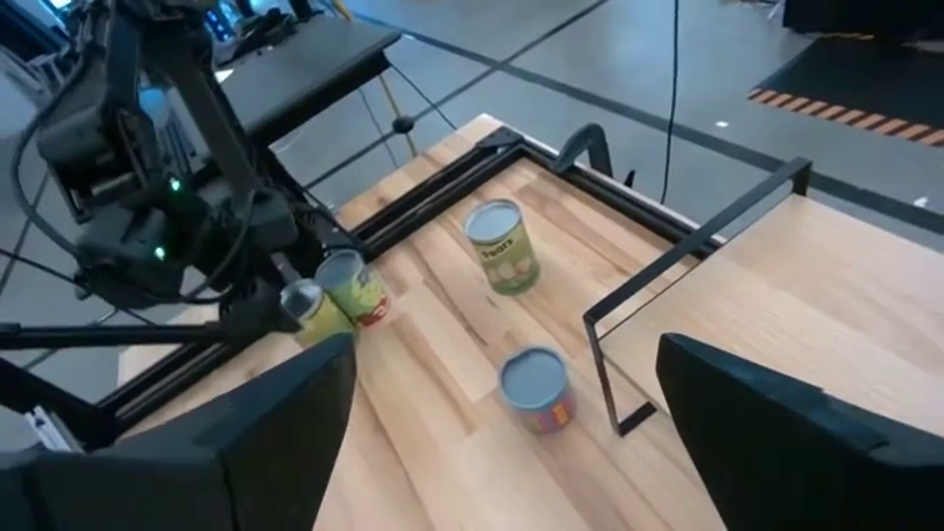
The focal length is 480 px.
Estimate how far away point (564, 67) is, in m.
2.74
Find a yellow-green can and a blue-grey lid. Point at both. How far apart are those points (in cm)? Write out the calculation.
Yellow-green can: pixel (322, 322), depth ≈ 57.9 cm
Blue-grey lid: pixel (533, 370), depth ≈ 45.2 cm
Gap in the image plane ≈ 23.9 cm
Depth gap = 57.9 − 45.2 = 12.7 cm
Straight-line distance = √(gap in the image plane² + depth gap²) = √(23.9² + 12.7²) = 27.1 cm
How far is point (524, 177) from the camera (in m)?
0.74
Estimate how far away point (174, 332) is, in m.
0.63
